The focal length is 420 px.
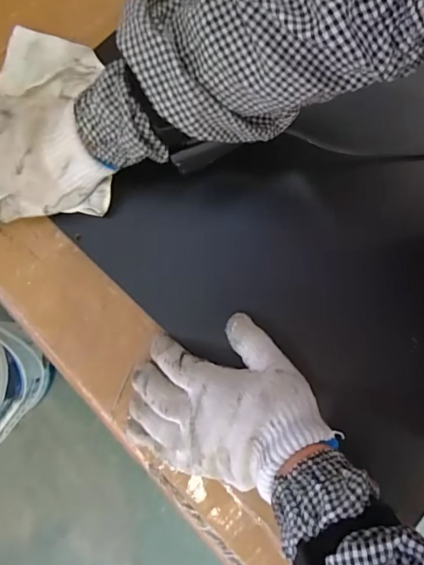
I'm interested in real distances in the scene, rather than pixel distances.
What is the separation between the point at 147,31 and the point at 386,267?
36.2cm

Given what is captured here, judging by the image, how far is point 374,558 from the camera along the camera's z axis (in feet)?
0.795

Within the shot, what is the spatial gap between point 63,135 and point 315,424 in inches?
11.66

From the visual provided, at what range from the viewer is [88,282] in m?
0.404

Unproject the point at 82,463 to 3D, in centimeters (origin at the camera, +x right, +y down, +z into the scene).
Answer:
(-33.9, 47.0, 128.3)

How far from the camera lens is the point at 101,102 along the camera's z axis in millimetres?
304

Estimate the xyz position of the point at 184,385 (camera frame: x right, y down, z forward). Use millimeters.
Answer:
(-19, 76, 357)

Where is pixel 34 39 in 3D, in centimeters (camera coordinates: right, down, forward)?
(-18.5, -25.9, 42.8)

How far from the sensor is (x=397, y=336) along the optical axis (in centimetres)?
46.8

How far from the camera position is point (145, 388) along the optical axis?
0.372 m

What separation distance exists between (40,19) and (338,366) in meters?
0.495

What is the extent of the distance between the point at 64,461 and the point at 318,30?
1.308 meters

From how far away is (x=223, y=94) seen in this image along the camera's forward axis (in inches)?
10.51

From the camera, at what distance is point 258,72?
0.806ft

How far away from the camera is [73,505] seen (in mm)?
1249

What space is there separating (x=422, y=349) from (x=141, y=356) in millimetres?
298

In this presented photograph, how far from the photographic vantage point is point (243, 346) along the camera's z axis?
355 mm

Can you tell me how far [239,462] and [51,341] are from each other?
0.198m
